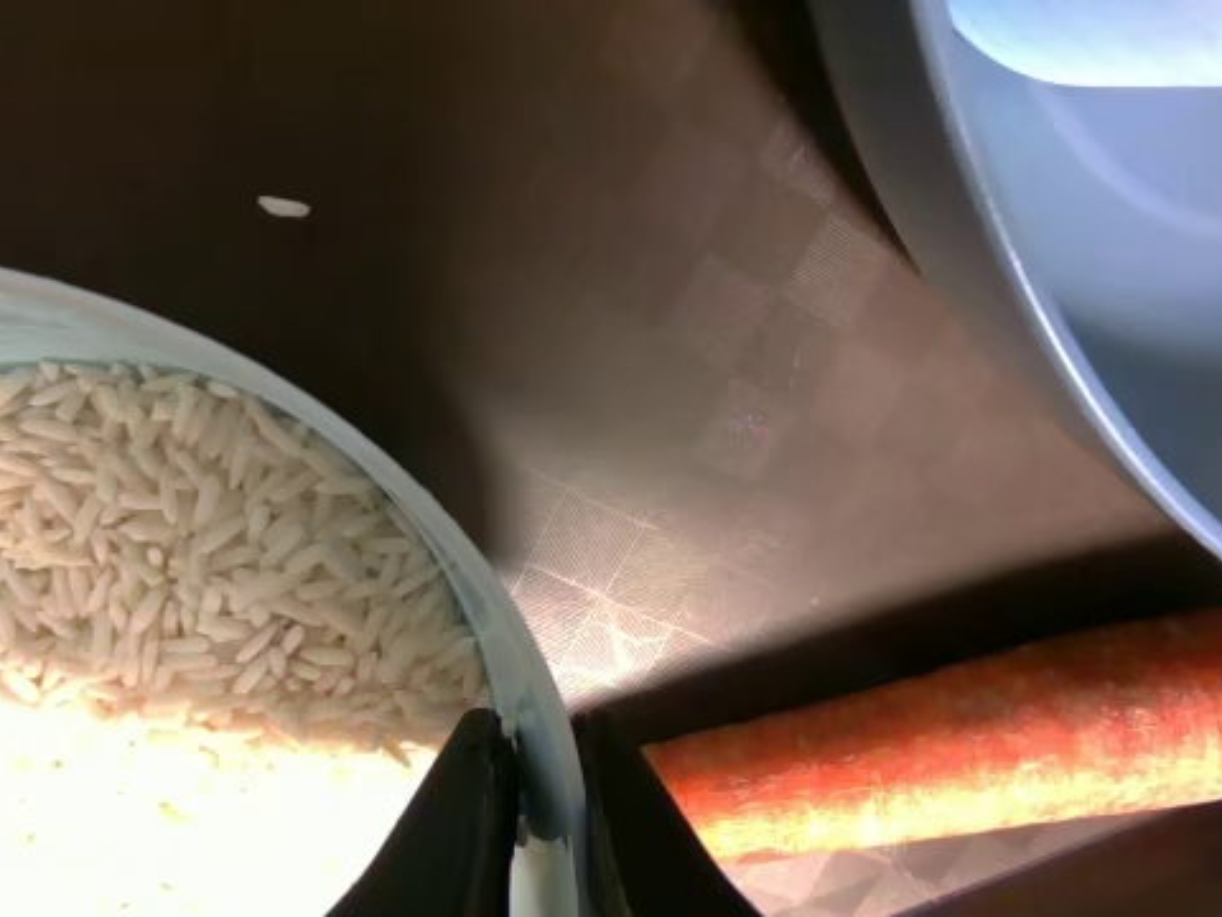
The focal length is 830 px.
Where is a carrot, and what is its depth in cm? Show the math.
Pixel: (1172, 711)
Edges: (987, 658), (1009, 825)
Span in pixels = √((1009 - 987)² + (825 - 658)²) = 168 px
True span ≈ 2.3 cm
Depth = focal length · true span / span in pixels = 830 · 2.3 / 168 = 11.4 cm
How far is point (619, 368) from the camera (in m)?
0.11
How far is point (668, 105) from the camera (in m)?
0.10
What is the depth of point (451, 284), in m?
0.10
